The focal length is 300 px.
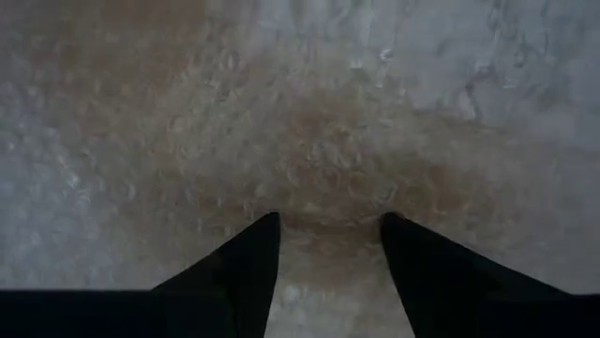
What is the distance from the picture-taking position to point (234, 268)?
2.54 inches

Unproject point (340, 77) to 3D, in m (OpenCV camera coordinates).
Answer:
(0.013, -0.032, 0.103)

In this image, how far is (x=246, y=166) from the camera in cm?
10.4

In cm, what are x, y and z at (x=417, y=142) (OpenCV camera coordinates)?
(4.0, -1.0, 10.4)

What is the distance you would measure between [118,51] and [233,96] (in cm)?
4.2

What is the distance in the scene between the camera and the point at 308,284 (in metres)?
0.11

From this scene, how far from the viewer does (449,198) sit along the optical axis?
0.347ft

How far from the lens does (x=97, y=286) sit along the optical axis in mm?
107

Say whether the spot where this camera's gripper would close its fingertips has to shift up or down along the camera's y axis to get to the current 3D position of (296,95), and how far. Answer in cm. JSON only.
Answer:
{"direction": "up", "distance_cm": 4.5}

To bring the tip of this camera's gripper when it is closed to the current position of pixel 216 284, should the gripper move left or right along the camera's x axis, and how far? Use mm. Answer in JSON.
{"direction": "left", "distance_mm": 27}

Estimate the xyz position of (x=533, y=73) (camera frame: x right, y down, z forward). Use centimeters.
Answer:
(7.9, -3.4, 10.3)

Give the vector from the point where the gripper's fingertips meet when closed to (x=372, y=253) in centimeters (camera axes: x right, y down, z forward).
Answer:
(1.5, 1.0, -0.3)

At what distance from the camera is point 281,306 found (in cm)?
10.7

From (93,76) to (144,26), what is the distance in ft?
0.08

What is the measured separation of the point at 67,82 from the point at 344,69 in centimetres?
9.4

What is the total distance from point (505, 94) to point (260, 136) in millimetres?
85

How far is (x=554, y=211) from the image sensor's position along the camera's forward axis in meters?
0.11

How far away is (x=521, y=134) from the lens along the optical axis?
104mm

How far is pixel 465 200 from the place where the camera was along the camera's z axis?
10.6 centimetres

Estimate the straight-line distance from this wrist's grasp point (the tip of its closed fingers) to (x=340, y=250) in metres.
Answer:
0.009

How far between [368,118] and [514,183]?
56 mm

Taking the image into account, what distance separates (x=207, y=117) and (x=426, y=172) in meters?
0.08
